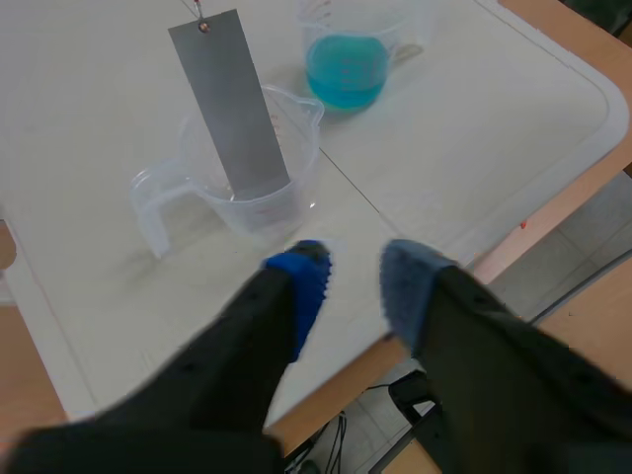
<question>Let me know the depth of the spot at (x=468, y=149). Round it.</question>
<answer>35 centimeters.</answer>
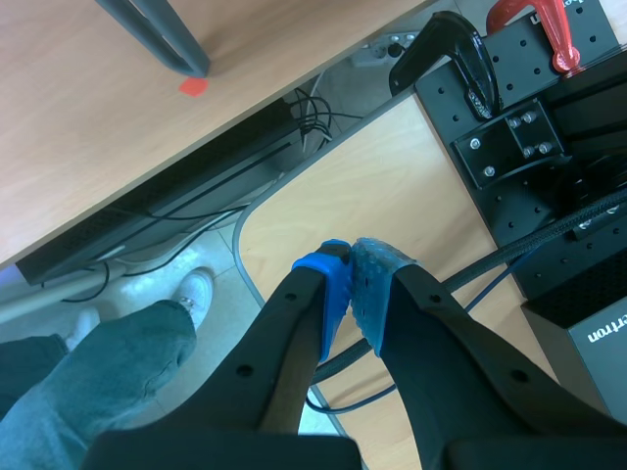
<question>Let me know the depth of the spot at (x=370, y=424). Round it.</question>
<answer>42 centimeters.</answer>
